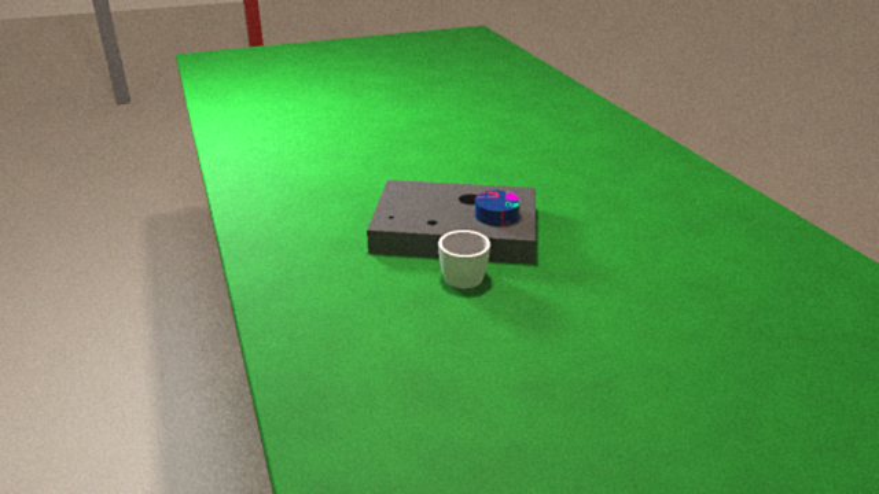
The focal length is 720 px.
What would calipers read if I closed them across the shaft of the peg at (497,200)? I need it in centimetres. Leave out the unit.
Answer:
5
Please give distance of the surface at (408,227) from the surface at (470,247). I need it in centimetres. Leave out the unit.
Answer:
8
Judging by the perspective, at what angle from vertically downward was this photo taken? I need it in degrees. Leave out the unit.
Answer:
59
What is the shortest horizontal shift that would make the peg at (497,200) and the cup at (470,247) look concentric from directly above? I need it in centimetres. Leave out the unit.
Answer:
10
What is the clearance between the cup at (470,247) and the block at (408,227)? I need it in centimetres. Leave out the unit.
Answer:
1
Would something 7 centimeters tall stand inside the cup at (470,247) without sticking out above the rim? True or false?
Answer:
False.
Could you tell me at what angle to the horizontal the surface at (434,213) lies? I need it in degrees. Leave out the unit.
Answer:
1
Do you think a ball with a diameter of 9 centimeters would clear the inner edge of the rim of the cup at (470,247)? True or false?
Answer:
False.
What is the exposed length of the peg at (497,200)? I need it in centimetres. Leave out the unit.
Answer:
2
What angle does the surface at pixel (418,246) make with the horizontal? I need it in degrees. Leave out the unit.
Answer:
90
